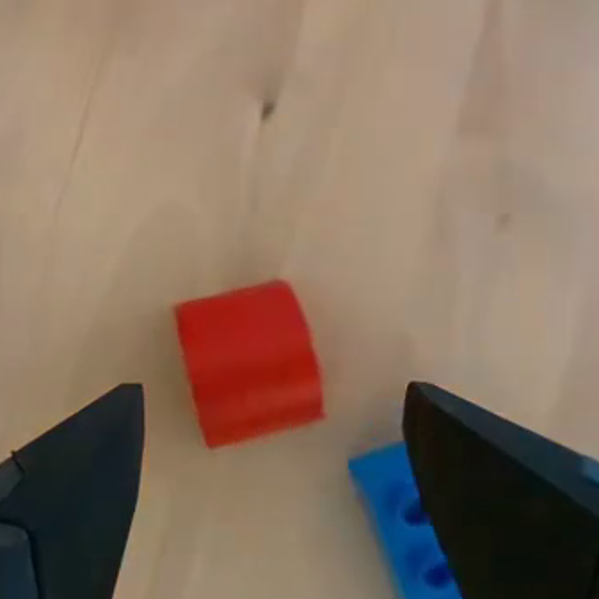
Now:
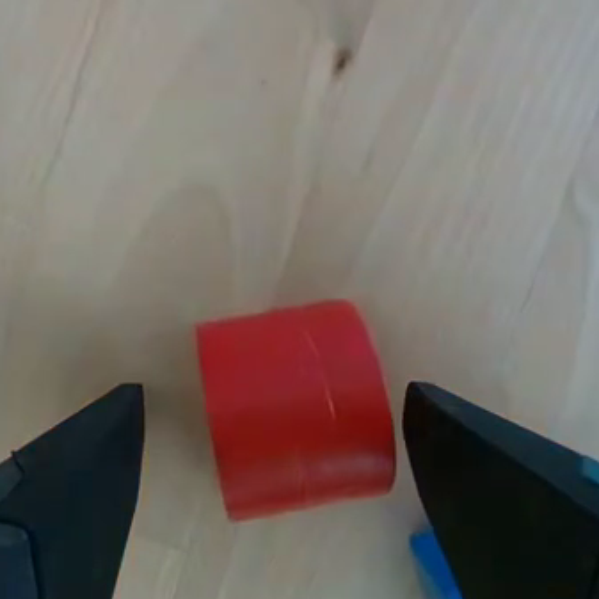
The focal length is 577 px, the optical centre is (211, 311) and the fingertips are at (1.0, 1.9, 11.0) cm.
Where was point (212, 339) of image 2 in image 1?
[187, 316]
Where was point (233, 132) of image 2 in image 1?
[193, 164]
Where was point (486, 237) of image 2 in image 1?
[380, 230]
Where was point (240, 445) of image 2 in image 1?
[213, 393]
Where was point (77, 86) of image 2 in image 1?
[80, 133]
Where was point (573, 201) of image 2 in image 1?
[439, 203]
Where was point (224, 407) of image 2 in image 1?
[200, 366]
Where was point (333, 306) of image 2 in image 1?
[274, 286]
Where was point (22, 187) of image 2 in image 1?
[41, 209]
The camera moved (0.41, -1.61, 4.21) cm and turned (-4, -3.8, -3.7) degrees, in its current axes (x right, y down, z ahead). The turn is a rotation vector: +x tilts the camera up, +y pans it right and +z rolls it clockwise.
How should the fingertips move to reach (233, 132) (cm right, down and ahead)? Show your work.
Same point in image 1: (193, 164)
Lens distortion: small
With the camera's turn undone = (193, 164) rotated by (4, 3.8, 3.7) degrees = (242, 121)
Disparity in y = 121 - 132 = -11 px
Pixels from centre = 121 - 311 = -190 px
Depth = (focal length · move down - pixels from centre · move ahead) / disparity = (577 · (-1.61) - (-190) · 4.21) / (-11) = (-928.97 - (-799.9)) / (-11) = -129.07 / (-11) = 11.7 cm
Right of the camera = (x - centre x) · depth / focal length = (233 - 211) · 11.7 / 577 = 0.4 cm
Down from the camera = (y - centre y) · depth / focal length = (132 - 311) · 11.7 / 577 = -3.6 cm
From the fingertips = (right, down, depth) - fingertips = (0.4, -3.6, 11.7) - (1.0, 1.9, 11.0) = (-0.6, -5.5, 0.7) cm
Would closing now pinch that exact spot? no
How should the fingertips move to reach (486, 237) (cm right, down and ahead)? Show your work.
Same point in image 1: (380, 230)
Lens distortion: small
With the camera's turn undone = (380, 230) rotated by (4, 3.8, 3.7) degrees = (431, 199)
Disparity in x = 431 - 486 = -55 px
Pixels from centre = 431 - 211 = 220 px
Depth = (focal length · move right - pixels from centre · move ahead) / disparity = (577 · 0.41 - 220 · 4.21) / (-55) = (236.57 - 926.2) / (-55) = -689.63 / (-55) = 12.5 cm
Right of the camera = (x - centre x) · depth / focal length = (486 - 211) · 12.5 / 577 = 6.0 cm
Down from the camera = (y - centre y) · depth / focal length = (237 - 311) · 12.5 / 577 = -1.6 cm
From the fingertips = (right, down, depth) - fingertips = (6.0, -1.6, 12.5) - (1.0, 1.9, 11.0) = (5.0, -3.5, 1.5) cm
Would closing now pinch that exact spot? no
